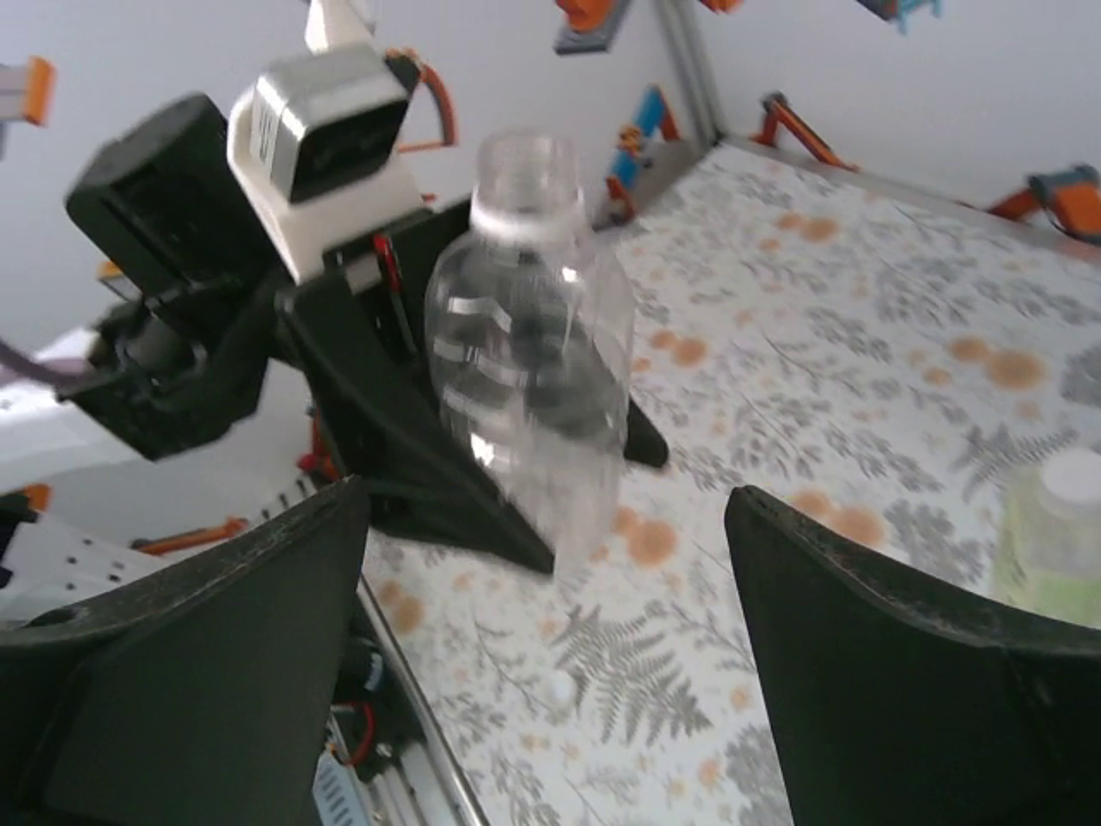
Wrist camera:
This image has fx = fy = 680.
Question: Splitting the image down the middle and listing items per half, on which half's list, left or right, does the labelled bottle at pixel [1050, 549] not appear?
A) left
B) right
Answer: A) left

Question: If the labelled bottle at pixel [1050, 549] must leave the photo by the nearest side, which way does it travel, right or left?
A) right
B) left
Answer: A) right

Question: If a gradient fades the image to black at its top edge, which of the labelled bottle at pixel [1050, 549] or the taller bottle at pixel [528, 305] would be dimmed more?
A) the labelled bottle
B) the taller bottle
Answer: B) the taller bottle

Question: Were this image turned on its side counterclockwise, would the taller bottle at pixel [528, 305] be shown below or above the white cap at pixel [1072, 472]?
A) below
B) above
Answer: A) below

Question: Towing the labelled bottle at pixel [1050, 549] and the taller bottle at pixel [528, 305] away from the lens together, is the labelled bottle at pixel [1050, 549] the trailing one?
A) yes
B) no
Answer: B) no

